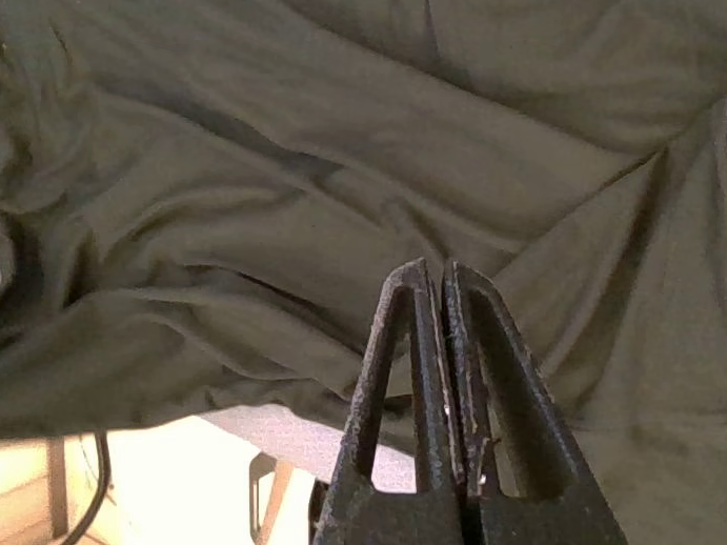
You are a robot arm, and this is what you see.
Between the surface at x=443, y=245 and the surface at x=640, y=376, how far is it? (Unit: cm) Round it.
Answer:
12 centimetres
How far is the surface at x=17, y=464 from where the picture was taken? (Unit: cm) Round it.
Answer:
165 centimetres
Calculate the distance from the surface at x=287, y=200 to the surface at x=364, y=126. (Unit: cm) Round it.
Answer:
7 centimetres
